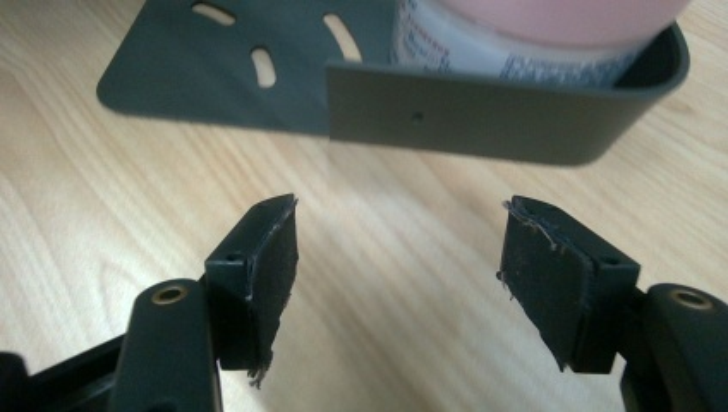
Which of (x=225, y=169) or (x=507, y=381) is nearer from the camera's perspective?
(x=507, y=381)

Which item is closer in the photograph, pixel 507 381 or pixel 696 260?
pixel 507 381

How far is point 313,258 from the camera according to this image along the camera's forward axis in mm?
129

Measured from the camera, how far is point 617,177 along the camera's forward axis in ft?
0.491

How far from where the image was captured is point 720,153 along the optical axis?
15.7cm

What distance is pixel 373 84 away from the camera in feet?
0.407

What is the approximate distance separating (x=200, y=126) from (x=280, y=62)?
0.046 metres

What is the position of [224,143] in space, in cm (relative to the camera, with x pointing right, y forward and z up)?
(-5.6, 14.9, 2.5)

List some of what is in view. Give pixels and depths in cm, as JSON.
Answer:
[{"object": "tub", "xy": [515, 43], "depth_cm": 11.0}]

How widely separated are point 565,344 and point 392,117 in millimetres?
95

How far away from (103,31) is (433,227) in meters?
0.177

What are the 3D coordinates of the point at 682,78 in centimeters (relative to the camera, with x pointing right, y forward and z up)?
(10.0, 11.6, 4.0)

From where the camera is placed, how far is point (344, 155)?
5.85 inches

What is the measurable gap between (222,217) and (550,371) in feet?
0.396

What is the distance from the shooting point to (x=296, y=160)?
147mm

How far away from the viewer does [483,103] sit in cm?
12.7

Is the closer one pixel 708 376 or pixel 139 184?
pixel 708 376

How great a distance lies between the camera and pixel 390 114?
136mm
